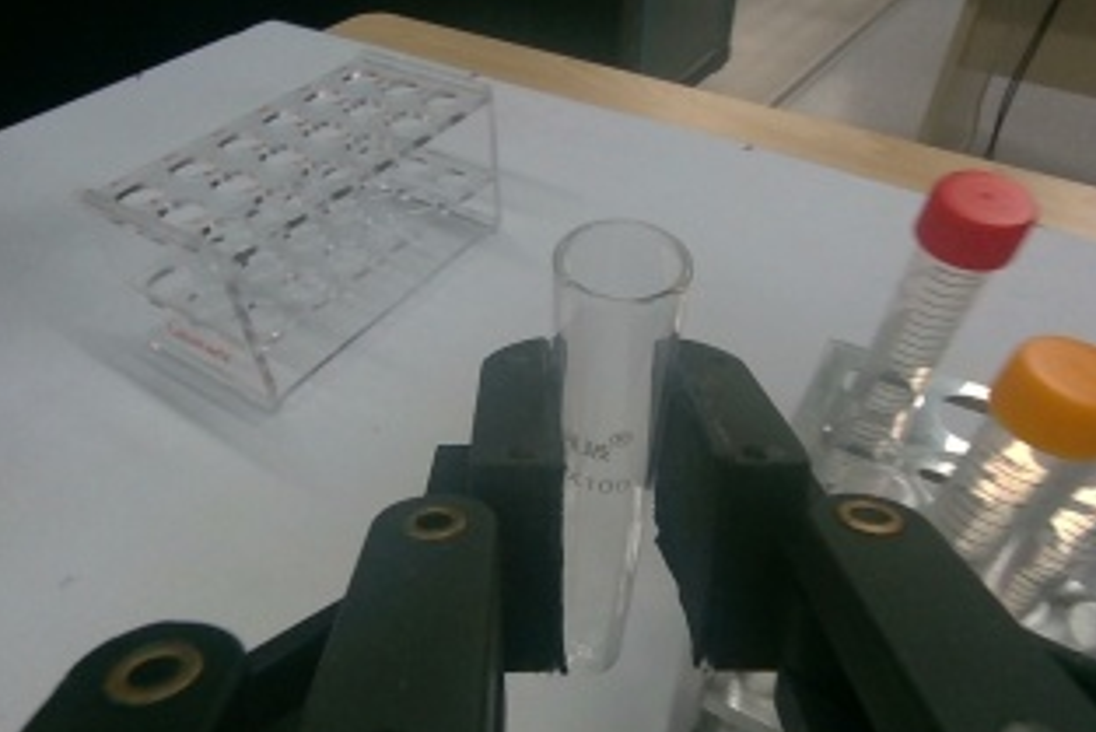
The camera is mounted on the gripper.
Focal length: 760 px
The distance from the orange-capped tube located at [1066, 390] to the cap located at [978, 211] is 1.8 in.
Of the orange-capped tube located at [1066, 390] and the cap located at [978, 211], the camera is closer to the orange-capped tube.
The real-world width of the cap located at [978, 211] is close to 0.8 in.
